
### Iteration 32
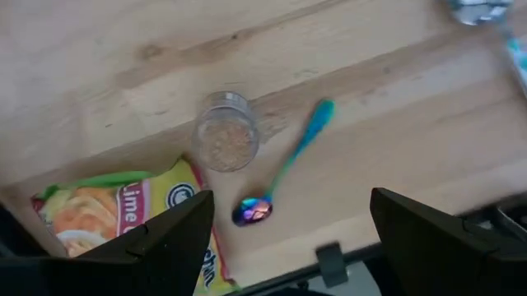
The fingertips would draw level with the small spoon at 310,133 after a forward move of 11 centimetres.

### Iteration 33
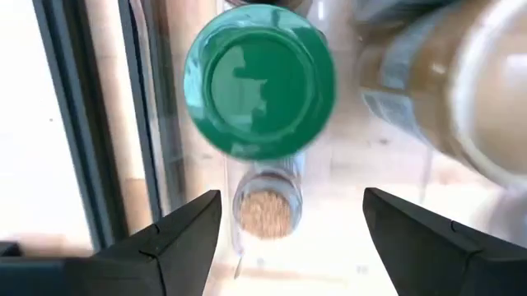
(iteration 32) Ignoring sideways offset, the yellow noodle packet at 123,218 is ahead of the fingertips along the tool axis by 6 centimetres.
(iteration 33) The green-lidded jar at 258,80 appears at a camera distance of 7 centimetres.

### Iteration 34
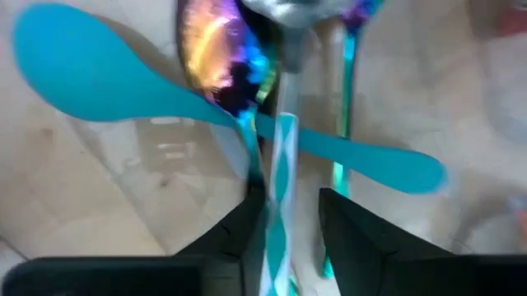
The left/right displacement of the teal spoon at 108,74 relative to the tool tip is 6 centimetres left.
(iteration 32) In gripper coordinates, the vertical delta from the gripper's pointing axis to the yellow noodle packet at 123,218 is 5 centimetres down.

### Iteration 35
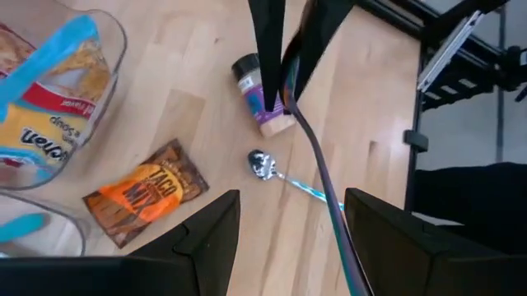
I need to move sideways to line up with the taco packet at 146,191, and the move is 15 centimetres left.
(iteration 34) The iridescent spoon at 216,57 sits 6 centimetres from the gripper's fingertips.
